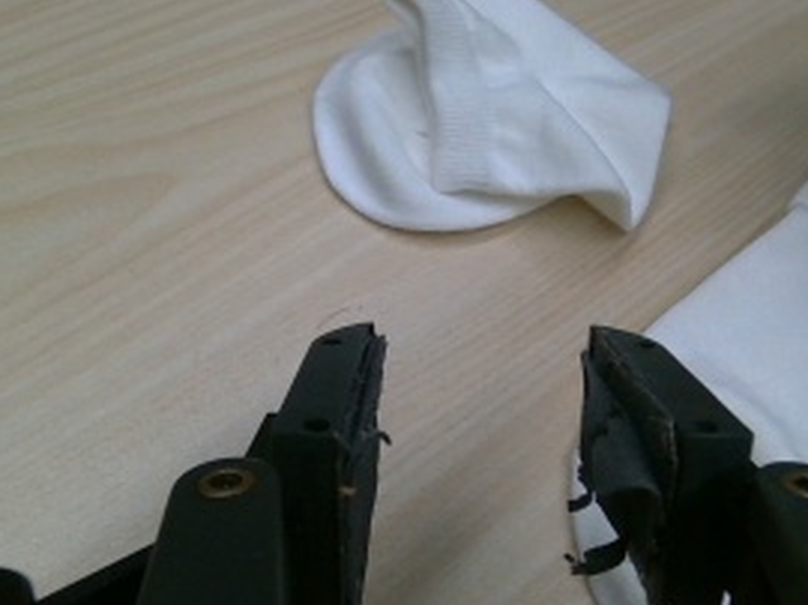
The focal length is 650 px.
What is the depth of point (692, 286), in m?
0.176
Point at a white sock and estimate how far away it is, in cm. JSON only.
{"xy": [483, 115], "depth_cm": 17.4}
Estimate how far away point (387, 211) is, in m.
0.170
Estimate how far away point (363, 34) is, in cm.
21.1
